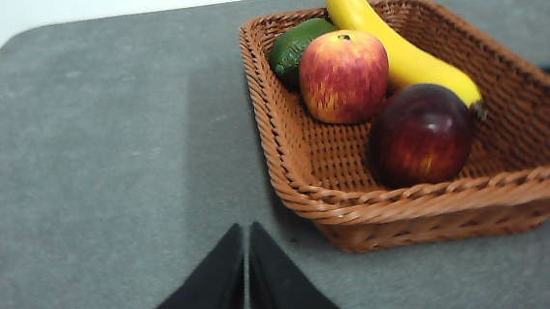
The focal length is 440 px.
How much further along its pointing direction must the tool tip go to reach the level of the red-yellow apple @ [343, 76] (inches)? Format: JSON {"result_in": 8.3}
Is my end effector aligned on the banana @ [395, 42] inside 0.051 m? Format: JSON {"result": false}
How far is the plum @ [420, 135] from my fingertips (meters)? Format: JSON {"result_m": 0.167}
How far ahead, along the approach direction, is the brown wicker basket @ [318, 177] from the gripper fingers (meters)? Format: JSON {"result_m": 0.169}
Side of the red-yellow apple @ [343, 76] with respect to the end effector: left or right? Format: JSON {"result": "right"}
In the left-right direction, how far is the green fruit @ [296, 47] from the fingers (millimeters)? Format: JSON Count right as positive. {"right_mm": 42}
